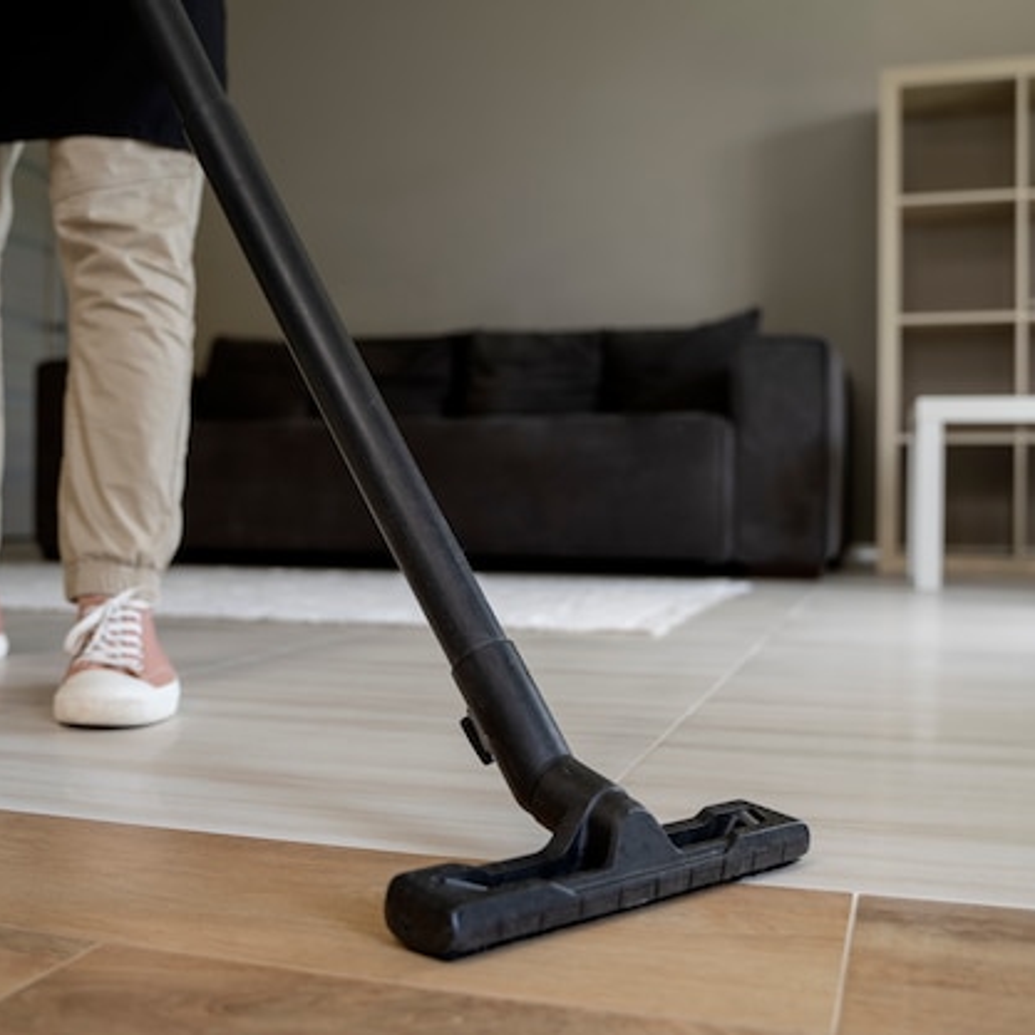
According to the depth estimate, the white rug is 3.64 metres from the camera.
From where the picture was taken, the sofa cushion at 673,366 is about 4.95 metres away.
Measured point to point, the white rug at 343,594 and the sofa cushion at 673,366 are 1.59 metres apart.
